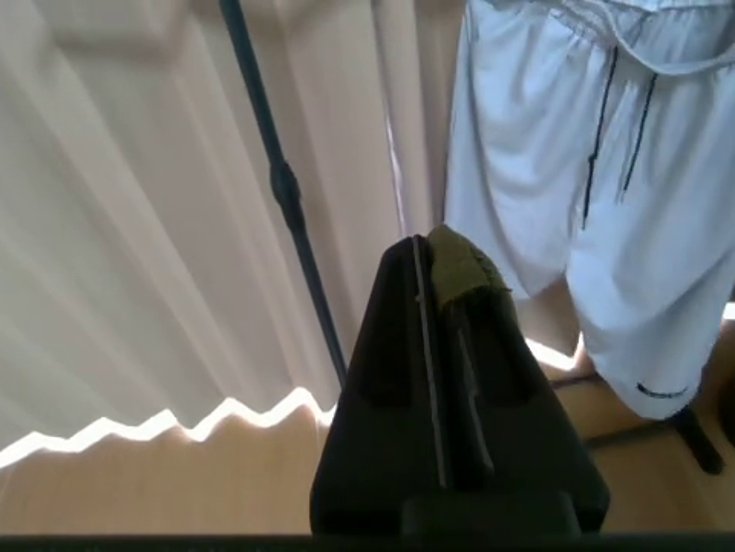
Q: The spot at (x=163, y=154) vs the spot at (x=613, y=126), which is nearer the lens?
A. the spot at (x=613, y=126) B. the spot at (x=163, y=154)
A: A. the spot at (x=613, y=126)
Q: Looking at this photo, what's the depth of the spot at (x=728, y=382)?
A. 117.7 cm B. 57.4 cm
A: A. 117.7 cm
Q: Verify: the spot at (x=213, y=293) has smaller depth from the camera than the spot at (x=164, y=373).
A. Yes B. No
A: A. Yes
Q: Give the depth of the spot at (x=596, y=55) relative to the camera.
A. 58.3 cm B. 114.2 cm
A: A. 58.3 cm
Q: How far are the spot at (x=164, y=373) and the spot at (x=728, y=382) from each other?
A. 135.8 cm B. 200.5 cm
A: A. 135.8 cm
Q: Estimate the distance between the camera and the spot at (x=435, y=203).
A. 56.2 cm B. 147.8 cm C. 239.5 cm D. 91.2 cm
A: D. 91.2 cm
